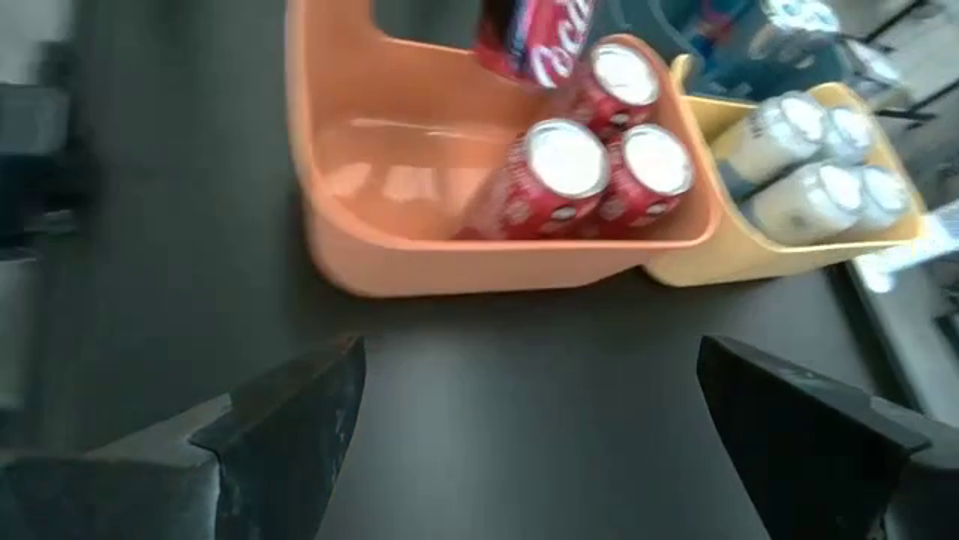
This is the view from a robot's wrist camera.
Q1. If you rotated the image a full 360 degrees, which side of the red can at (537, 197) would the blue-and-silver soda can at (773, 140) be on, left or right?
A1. right

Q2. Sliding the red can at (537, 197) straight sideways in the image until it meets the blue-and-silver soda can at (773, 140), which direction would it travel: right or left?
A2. right

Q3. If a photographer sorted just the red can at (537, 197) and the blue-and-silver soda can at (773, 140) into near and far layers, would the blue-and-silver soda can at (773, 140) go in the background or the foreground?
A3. the background

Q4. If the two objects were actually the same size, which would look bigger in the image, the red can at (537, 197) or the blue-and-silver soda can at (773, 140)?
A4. the red can

